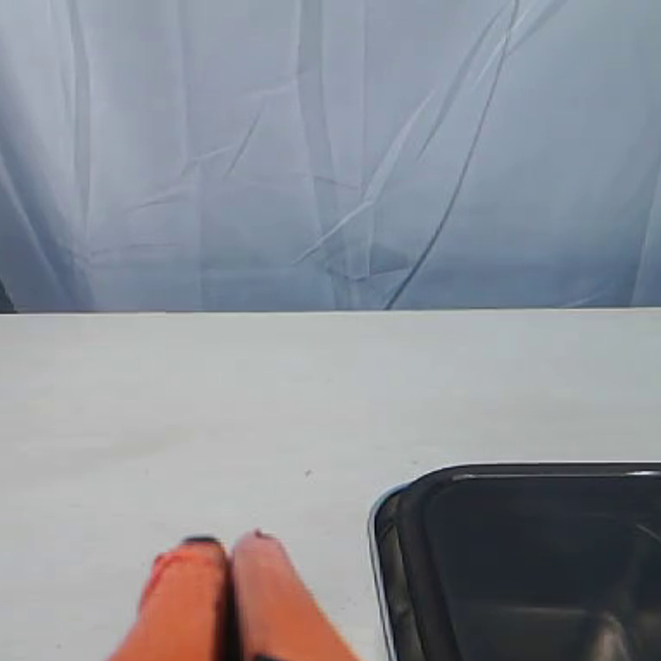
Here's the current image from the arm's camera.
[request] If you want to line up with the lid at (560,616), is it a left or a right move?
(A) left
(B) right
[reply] B
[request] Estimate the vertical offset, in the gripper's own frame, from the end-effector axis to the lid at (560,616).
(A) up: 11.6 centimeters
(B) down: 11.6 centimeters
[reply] B
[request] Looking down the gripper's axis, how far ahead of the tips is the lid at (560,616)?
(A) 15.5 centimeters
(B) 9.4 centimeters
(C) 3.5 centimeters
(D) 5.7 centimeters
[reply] A
